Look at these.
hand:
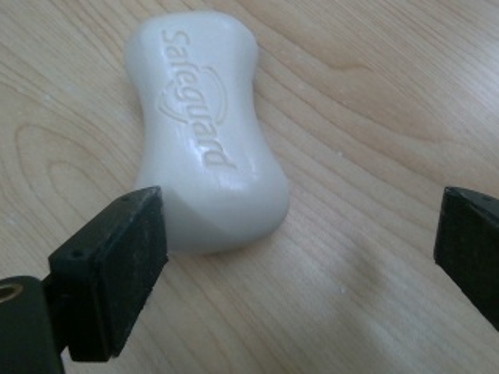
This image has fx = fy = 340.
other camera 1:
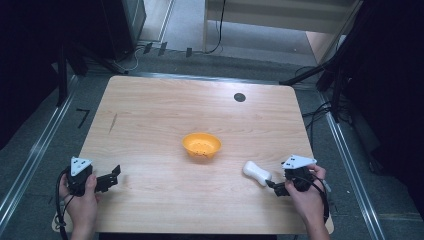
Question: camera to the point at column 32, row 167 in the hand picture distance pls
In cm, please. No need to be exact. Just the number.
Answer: 14

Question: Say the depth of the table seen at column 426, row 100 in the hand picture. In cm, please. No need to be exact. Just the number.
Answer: 15

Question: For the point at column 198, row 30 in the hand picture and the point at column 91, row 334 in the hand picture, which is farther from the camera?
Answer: point at column 198, row 30 in the hand picture

